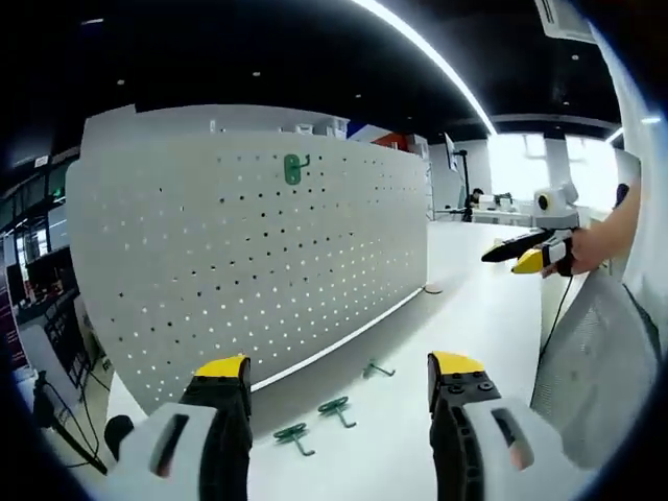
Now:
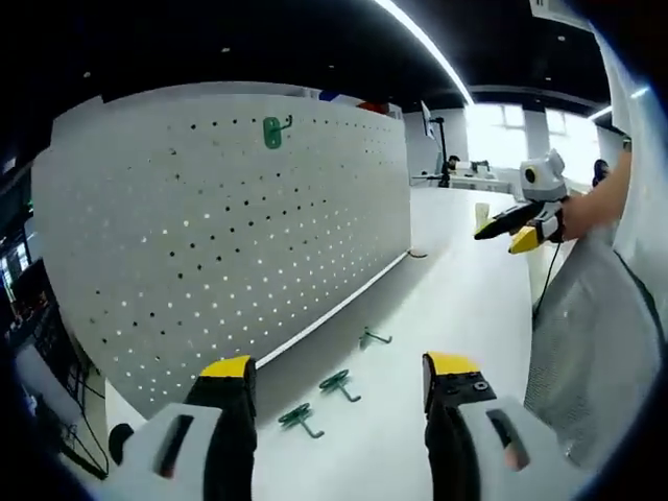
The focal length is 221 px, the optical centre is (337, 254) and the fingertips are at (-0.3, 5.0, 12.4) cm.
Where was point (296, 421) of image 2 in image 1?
[290, 438]
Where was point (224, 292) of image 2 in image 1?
[239, 313]
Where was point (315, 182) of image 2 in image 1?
[332, 217]
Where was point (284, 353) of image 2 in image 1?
[289, 376]
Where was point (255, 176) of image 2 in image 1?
[275, 210]
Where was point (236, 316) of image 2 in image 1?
[248, 336]
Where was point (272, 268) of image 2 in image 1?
[286, 296]
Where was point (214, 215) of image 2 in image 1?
[235, 242]
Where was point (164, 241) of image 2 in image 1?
[187, 260]
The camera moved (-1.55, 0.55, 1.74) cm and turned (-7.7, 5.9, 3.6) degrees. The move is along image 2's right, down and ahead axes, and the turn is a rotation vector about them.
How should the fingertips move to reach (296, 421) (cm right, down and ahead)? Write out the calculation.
Same point in image 1: (290, 438)
Lens distortion: too large to triangulate
Depth by eye ≈ 20.5 cm
Right of the camera ≈ -4.8 cm
Down from the camera ≈ 19.8 cm
From the fingertips = (right, down, depth) − fingertips = (-4.8, 19.8, 20.5) − (-0.3, 5.0, 12.4) = (-4.5, 14.8, 8.1) cm
Would the fingertips close on that exact spot? no
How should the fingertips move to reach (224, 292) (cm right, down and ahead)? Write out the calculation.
Same point in image 1: (239, 313)
Lens distortion: small
With the camera's turn undone = (239, 313) rotated by (7.7, -5.9, -3.6) degrees = (217, 291)
Shift in x = 217 − 224 = -7 px, too small to triangulate
Depth by eye ≈ 24.0 cm
Right of the camera ≈ -13.6 cm
Down from the camera ≈ 4.6 cm
From the fingertips = (right, down, depth) − fingertips = (-13.6, 4.6, 24.0) − (-0.3, 5.0, 12.4) = (-13.3, -0.4, 11.6) cm
Would the fingertips close on that exact spot? no
